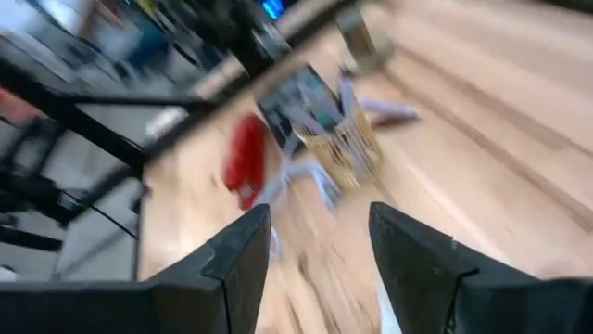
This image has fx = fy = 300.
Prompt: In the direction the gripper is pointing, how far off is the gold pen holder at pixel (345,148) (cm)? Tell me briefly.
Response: About 22.8 cm along the axis.

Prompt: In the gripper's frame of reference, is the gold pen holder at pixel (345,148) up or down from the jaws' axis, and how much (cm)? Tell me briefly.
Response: You'd move 4.4 cm down.

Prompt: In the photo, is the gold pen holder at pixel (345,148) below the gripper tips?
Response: No.

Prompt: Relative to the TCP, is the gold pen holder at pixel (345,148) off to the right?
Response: Yes

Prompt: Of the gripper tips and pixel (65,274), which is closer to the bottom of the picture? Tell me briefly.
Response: Pixel (65,274) is closer to the bottom edge than the gripper tips.

